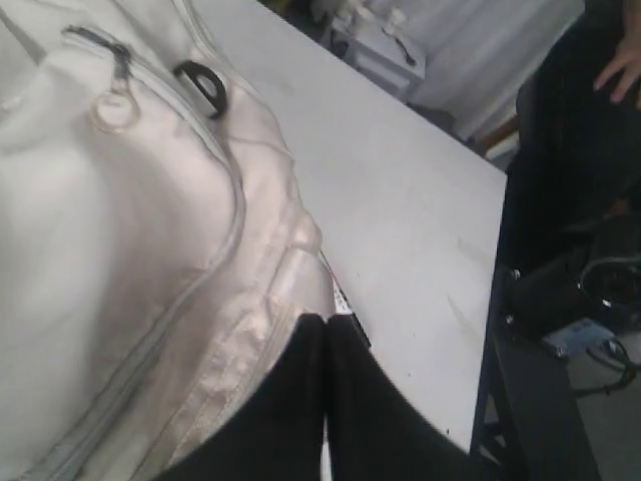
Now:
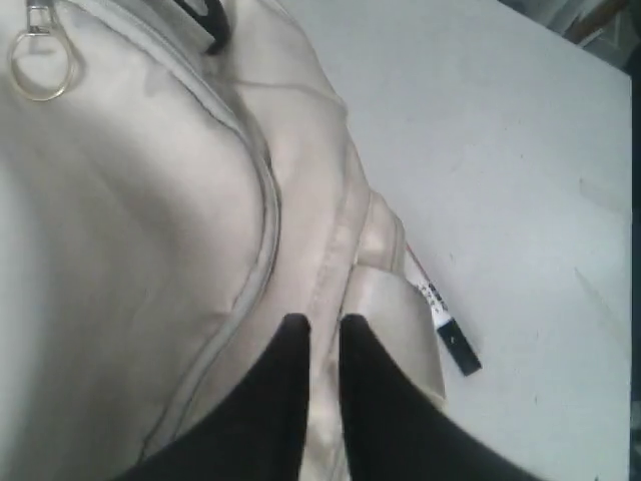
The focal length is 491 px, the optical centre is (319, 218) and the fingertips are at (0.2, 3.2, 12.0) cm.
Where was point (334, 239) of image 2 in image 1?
[277, 231]
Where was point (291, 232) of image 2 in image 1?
[251, 227]
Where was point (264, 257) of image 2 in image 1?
[232, 239]
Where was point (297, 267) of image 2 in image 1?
[253, 246]
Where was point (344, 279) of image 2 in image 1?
[281, 253]
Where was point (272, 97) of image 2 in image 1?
[249, 148]
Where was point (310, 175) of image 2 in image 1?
[267, 195]
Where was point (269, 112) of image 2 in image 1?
[246, 156]
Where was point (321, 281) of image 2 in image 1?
[266, 253]
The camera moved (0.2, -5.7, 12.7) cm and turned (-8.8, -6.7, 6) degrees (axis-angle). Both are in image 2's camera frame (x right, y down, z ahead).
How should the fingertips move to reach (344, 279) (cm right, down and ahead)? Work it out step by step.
Same point in image 1: (281, 253)
Lens distortion: small
With the camera's turn undone = (281, 253) rotated by (8.8, 6.7, -6) degrees = (338, 178)
Parallax in y = 178 - 279 = -101 px
Pixels from centre = 178 - 218 = -40 px
Depth = (focal length · move down - pixels from centre · move ahead) / parallax = (491 · (-5.7) - (-40) · 12.7) / (-101) = (-2798.7 - (-508)) / (-101) = -2290.7 / (-101) = 22.7 cm
Right of the camera = (x - centre x) · depth / focal length = (344 - 319) · 22.7 / 491 = 1.2 cm
Down from the camera = (y - centre y) · depth / focal length = (279 - 218) · 22.7 / 491 = 2.8 cm
Offset = (right, down, depth) - fingertips = (1.2, 2.8, 22.7) - (0.2, 3.2, 12.0) = (1.0, -0.4, 10.7) cm
Between the fingers? no
